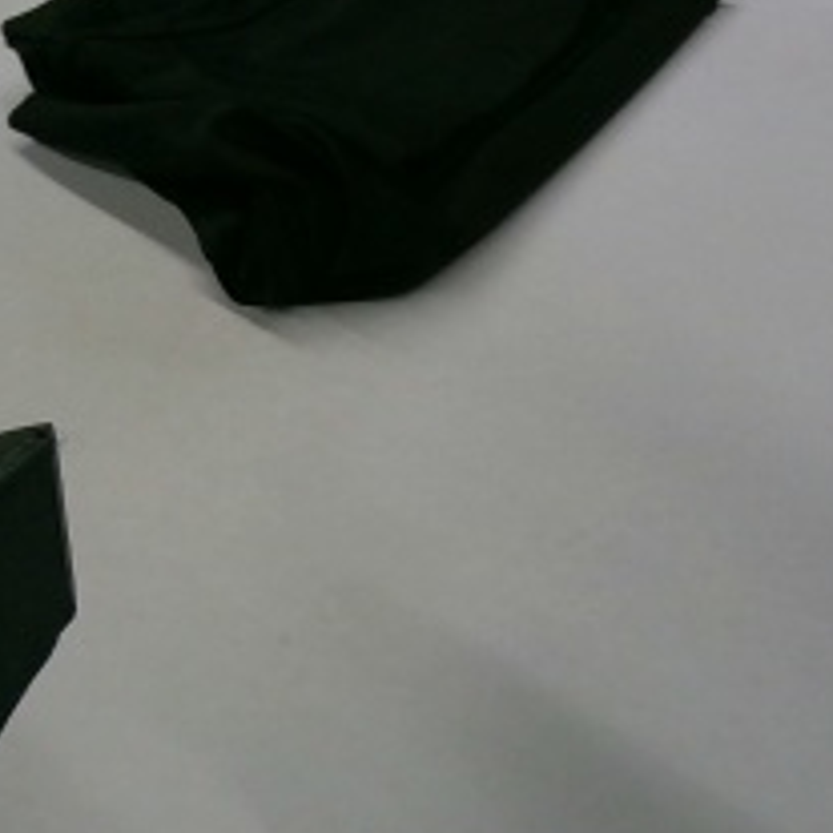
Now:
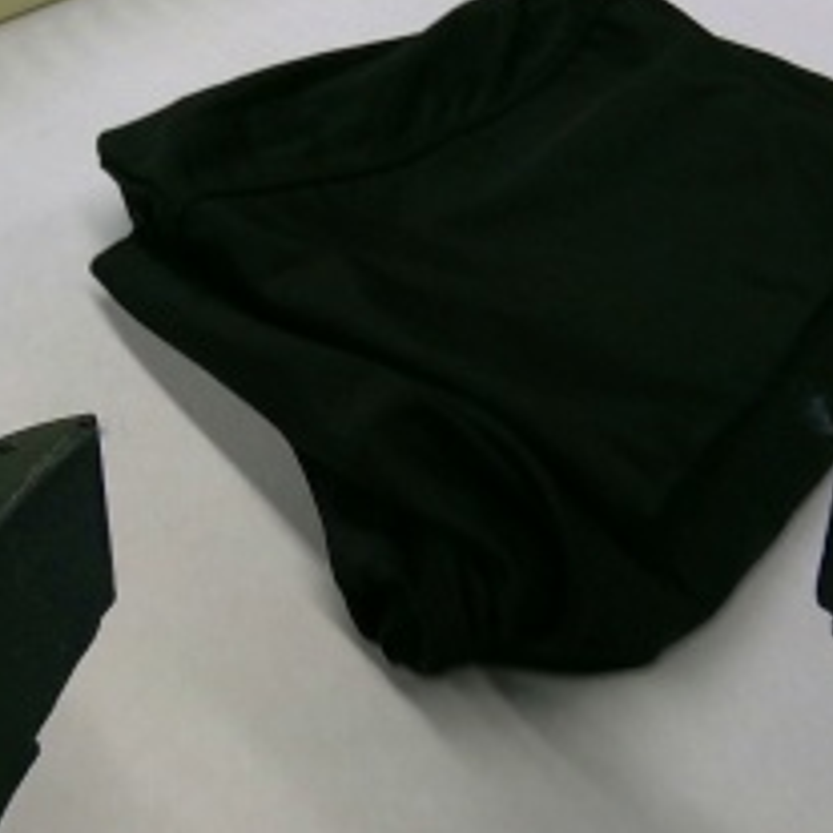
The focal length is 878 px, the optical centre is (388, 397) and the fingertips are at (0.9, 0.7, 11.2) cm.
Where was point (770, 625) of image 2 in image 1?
[519, 253]
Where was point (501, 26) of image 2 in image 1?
out of view
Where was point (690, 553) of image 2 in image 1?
[451, 199]
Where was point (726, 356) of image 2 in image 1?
[479, 95]
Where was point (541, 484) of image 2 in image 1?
[328, 145]
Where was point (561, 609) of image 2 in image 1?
[347, 220]
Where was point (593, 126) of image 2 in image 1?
out of view
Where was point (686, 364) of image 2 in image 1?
[448, 100]
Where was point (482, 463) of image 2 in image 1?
[288, 142]
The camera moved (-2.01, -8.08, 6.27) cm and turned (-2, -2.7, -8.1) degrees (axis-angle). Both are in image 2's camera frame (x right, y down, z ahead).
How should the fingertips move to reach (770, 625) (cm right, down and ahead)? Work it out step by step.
In image 1: (519, 253)
Lens distortion: small
Corrected for the turn = (519, 253) rotated by (2, 2.7, 8.1) degrees = (584, 243)
Parallax in y = 243 - 625 = -382 px
Pixels from centre = 243 - 397 = -154 px
Depth = (focal length * move down - pixels from centre * move ahead) / parallax = (878 * (-8.08) - (-154) * 6.27) / (-382) = (-7094.24 - (-965.58)) / (-382) = -6128.66 / (-382) = 16.0 cm
Right of the camera = (x - centre x) * depth / focal length = (770 - 388) * 16.0 / 878 = 7.0 cm
Down from the camera = (y - centre y) * depth / focal length = (625 - 397) * 16.0 / 878 = 4.2 cm
From the fingertips = (right, down, depth) - fingertips = (7.0, 4.2, 16.0) - (0.9, 0.7, 11.2) = (6.1, 3.5, 4.8) cm
Between the fingers? no
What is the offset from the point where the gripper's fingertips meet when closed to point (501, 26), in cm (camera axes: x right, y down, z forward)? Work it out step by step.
In image 1: out of view, so can't triangulate
Depth: about 26.2 cm
Right of the camera = (x - centre x) * depth / focal length = (501 - 388) * 26.2 / 878 = 3.4 cm
Down from the camera = (y - centre y) * depth / focal length = (26 - 397) * 26.2 / 878 = -11.1 cm
From the fingertips = (right, down, depth) - fingertips = (3.4, -11.1, 26.2) - (0.9, 0.7, 11.2) = (2.5, -11.8, 15.0) cm
Between the fingers? no
